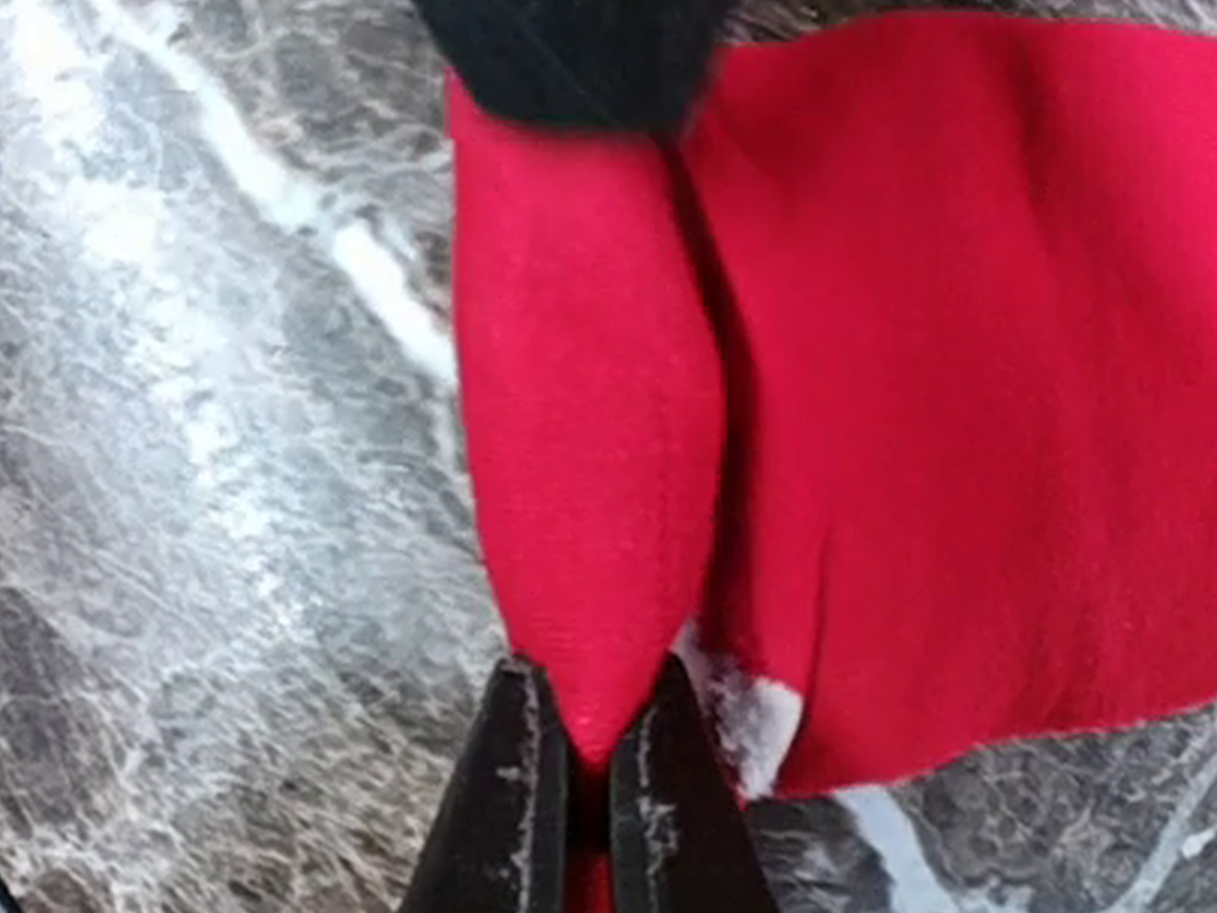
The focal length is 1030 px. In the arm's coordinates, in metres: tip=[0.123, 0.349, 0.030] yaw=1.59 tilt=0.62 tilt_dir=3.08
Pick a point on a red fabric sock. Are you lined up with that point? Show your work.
Red fabric sock: at (1032, 376)
Where the gripper would land if it went straight down: (566, 627)
Error right in the picture ~ 0.049 m
Error up in the picture ~ 0.025 m
Picture right, in the arm's axes = (cos(yaw), sin(yaw)) = (cos(1.59), sin(1.59)) = (-0.019, 1.000)
Picture up, in the arm's axes = (-sin(yaw), cos(yaw)) = (-1.000, -0.019)
Move = error right * picture right + error up * picture up = 0.049 * (-0.019, 1.000) + 0.025 * (-1.000, -0.019) = (-0.026, 0.049) m
New position = tip + move = (0.123, 0.349) + (-0.026, 0.049) = (0.097, 0.398) m
Distance to move = sqrt((-0.026)**2 + 0.049**2) = 0.055 m
Lined up (within 0.02 m)? 0.055 >= 0.02, so no
